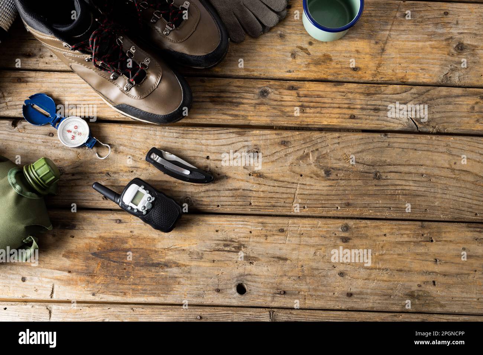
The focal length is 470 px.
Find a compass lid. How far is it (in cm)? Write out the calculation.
Position in the image: (40, 110)
Edge pixels: (24, 102), (58, 118)
Apparent size = sqrt((58 - 24)^2 + (118 - 102)^2) = 38 px
Real size ≈ 5.6 cm
Distance = focal length * real size / apparent size = 470 * 5.6 / 38 = 69.3 cm
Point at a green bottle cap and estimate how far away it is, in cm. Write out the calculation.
Position in the image: (42, 175)
Edge pixels: (32, 163), (51, 186)
Apparent size = sqrt((51 - 32)^2 + (186 - 163)^2) = 30 px
Real size ≈ 4.1 cm
Distance = focal length * real size / apparent size = 470 * 4.1 / 30 = 64.2 cm
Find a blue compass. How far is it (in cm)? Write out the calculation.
Position in the image: (63, 125)
Edge pixels: (25, 100), (109, 154)
Apparent size = sqrt((109 - 25)^2 + (154 - 100)^2) = 100 px
Real size ≈ 14.7 cm
Distance = focal length * real size / apparent size = 470 * 14.7 / 100 = 69.1 cm
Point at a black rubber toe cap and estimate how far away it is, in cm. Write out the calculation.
Position in the image: (165, 117)
Edge pixels: (120, 111), (192, 99)
Apparent size = sqrt((192 - 120)^2 + (111 - 99)^2) = 73 px
Real size ≈ 10.5 cm
Distance = focal length * real size / apparent size = 470 * 10.5 / 73 = 67.6 cm
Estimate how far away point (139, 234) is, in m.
0.705
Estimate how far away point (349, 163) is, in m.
0.716
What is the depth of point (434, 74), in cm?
72.6
